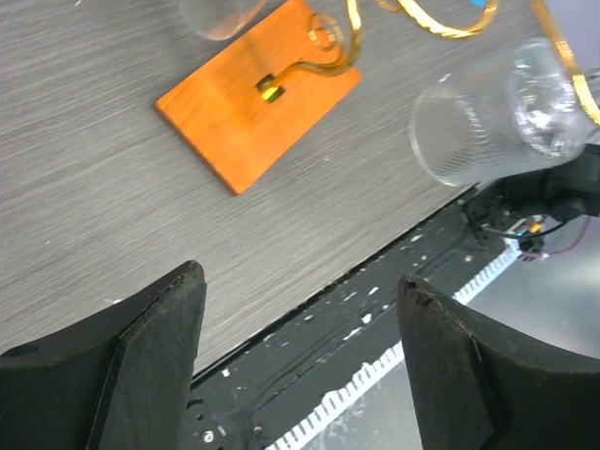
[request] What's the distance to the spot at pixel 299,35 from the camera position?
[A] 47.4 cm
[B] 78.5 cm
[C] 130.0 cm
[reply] [A]
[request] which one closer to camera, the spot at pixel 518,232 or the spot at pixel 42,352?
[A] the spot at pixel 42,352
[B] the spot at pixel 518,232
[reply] [A]
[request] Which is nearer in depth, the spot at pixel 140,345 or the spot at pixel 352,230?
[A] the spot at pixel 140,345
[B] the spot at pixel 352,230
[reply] [A]
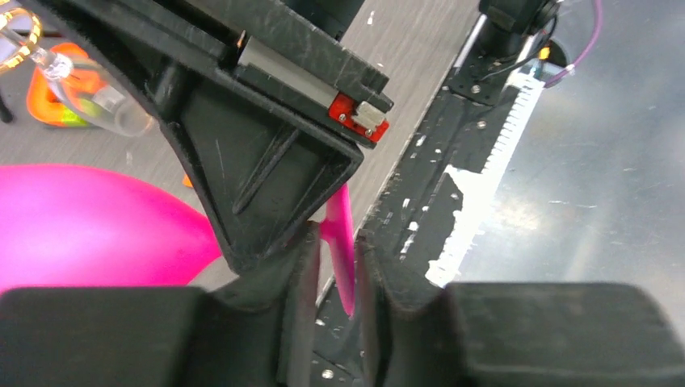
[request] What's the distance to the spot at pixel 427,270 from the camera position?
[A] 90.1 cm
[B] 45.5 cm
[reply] [B]
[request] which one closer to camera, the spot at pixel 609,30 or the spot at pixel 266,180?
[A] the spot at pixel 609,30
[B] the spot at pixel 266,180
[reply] [B]
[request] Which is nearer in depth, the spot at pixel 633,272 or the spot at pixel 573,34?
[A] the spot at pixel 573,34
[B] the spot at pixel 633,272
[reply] [B]
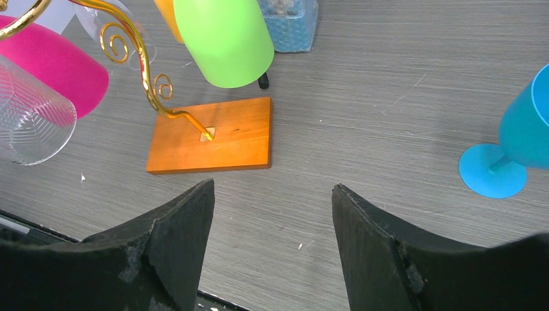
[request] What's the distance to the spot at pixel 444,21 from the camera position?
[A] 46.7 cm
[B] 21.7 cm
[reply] [A]
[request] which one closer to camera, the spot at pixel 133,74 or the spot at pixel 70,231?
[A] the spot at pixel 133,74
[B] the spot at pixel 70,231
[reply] [B]
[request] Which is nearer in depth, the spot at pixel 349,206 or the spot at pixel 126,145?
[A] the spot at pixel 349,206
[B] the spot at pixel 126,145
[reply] [A]
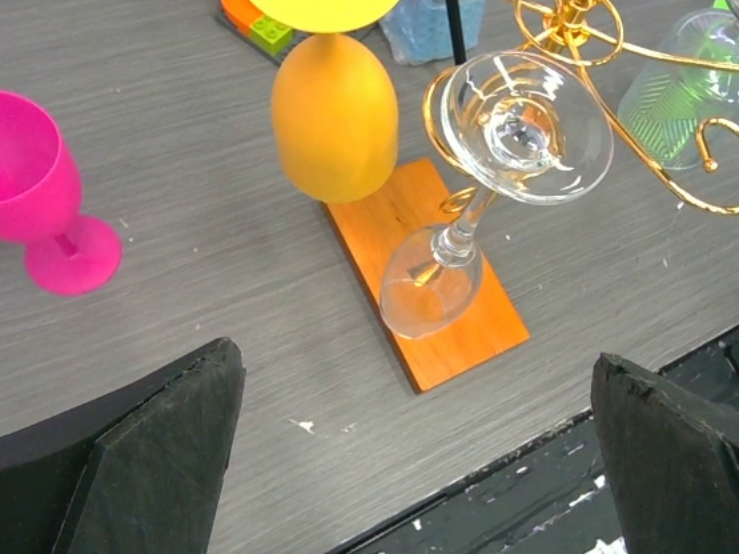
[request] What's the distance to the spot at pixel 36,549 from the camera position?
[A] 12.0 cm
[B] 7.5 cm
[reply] [B]
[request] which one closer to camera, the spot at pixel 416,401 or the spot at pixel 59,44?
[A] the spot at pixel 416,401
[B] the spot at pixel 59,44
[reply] [A]
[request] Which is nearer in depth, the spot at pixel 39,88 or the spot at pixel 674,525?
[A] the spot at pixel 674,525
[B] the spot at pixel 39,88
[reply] [A]
